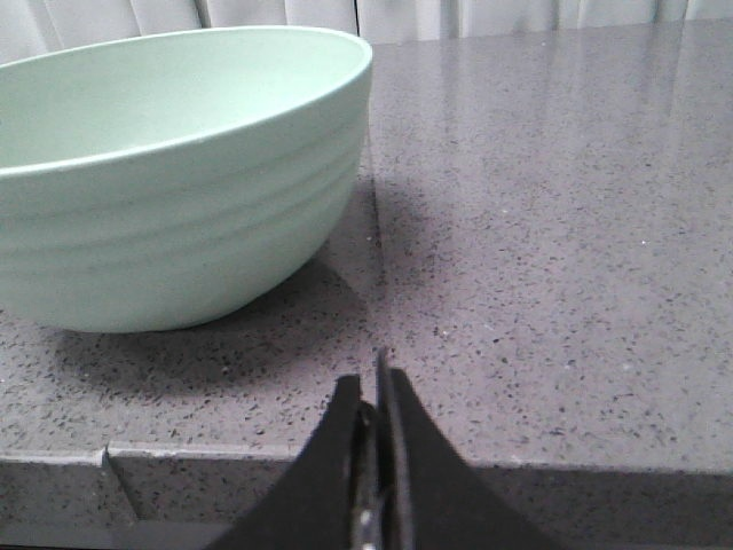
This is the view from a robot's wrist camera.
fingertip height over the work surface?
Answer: 5.7 centimetres
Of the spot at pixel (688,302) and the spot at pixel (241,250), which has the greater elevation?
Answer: the spot at pixel (241,250)
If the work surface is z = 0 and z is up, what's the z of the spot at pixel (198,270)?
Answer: 5.2 centimetres
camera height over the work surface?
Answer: 14.5 centimetres
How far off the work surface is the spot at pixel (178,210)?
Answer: 7.7 centimetres
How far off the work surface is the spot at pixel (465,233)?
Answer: 0.0 centimetres
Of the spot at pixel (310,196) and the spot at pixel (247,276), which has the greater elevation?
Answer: the spot at pixel (310,196)
